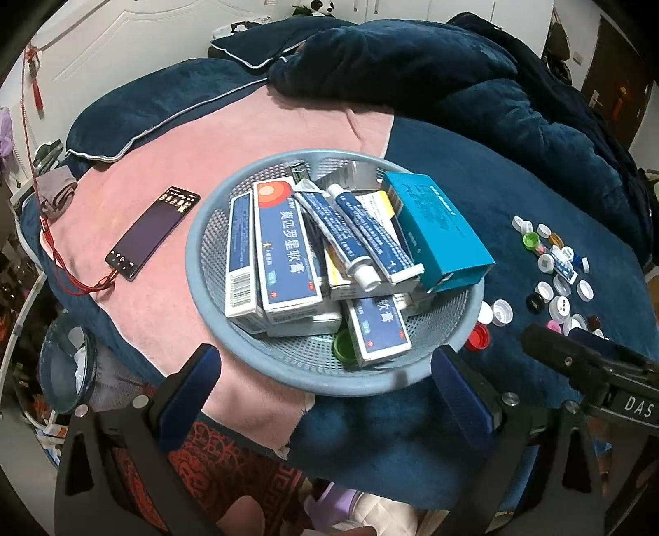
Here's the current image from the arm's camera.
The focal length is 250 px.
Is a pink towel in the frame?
Yes.
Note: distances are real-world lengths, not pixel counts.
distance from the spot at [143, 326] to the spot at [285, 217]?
Approx. 21.4 centimetres.
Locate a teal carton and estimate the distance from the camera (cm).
[437, 231], 18.7 centimetres
